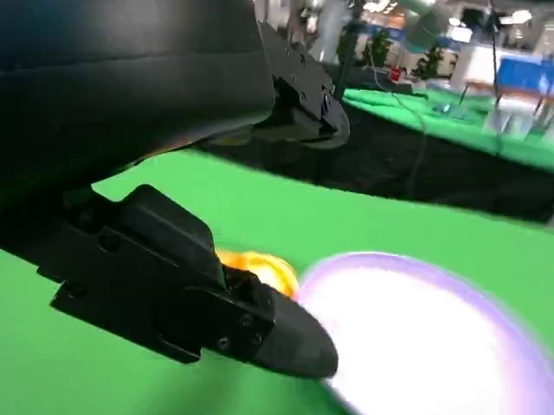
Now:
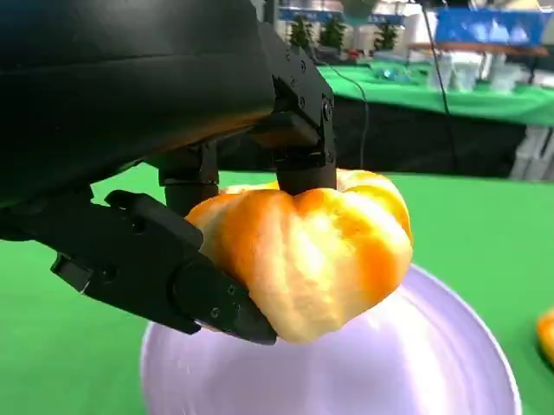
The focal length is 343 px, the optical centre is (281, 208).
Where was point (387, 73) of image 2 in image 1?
[445, 109]
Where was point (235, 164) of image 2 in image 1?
[293, 173]
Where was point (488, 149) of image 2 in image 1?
[532, 195]
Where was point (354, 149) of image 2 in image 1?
[405, 174]
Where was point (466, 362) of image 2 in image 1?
[524, 376]
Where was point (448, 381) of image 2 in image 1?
[510, 387]
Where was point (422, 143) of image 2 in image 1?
[469, 180]
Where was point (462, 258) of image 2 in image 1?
[514, 295]
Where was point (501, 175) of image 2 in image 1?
[540, 221]
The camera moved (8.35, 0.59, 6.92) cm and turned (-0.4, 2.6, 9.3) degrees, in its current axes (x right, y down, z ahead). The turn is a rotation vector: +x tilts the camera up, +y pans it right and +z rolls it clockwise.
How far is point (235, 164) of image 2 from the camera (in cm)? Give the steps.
Match in image 1: (293, 173)
Lens distortion: small
Corrected for the turn = (293, 173) rotated by (0.4, -2.6, -9.3) degrees = (271, 170)
Parallax in x = 271 - 235 = 36 px
Pixels from centre = 271 - 281 = -10 px
Depth = (focal length × move right - pixels from centre × move ahead) / parallax = (343 × 8.35 - (-10) × 6.92) / 36 = (2864.05 - (-69.2)) / 36 = 2933.25 / 36 = 81.5 cm
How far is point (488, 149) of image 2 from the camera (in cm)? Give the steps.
Match in image 1: (532, 195)
Lens distortion: small
Corrected for the turn = (532, 195) rotated by (0.4, -2.6, -9.3) degrees = (504, 155)
Parallax in x = 504 - 488 = 16 px
Pixels from centre = 504 - 281 = 223 px
Depth = (focal length × move right - pixels from centre × move ahead) / parallax = (343 × 8.35 - 223 × 6.92) / 16 = (2864.05 - 1543.16) / 16 = 1320.89 / 16 = 82.6 cm
